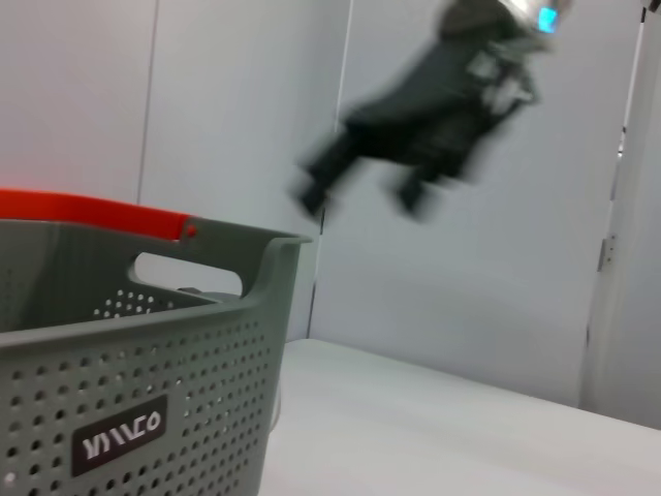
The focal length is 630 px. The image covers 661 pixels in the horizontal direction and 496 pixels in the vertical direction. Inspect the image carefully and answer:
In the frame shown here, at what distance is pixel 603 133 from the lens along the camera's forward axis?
32.09 inches

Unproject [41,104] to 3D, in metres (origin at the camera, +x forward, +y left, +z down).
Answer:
(0.516, 0.229, -0.119)

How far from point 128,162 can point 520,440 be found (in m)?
0.487

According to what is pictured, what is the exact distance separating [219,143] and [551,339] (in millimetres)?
505

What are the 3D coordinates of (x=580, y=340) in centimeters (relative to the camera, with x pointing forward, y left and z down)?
(83.6, -33.8, 11.7)

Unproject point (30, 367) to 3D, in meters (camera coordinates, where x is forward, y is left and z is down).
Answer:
(0.242, 0.112, 0.044)

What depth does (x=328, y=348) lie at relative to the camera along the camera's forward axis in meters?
0.942

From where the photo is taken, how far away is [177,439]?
0.329m

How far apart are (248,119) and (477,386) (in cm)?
45.9

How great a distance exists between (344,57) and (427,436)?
57.3cm

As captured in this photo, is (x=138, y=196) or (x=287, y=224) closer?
(x=138, y=196)

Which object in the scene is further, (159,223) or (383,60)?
(383,60)

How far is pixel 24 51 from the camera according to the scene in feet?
1.618

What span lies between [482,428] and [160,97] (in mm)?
482

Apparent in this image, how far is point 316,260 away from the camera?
3.228 ft

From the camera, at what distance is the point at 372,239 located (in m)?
0.948

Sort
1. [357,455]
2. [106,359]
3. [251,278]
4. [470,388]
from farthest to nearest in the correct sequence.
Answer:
[470,388]
[357,455]
[251,278]
[106,359]

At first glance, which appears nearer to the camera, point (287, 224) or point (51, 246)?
point (51, 246)

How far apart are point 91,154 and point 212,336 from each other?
30.1 cm

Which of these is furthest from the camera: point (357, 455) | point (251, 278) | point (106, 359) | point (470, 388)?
point (470, 388)

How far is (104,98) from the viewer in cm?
56.9

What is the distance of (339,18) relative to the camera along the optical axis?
0.906m

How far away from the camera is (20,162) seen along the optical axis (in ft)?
1.668
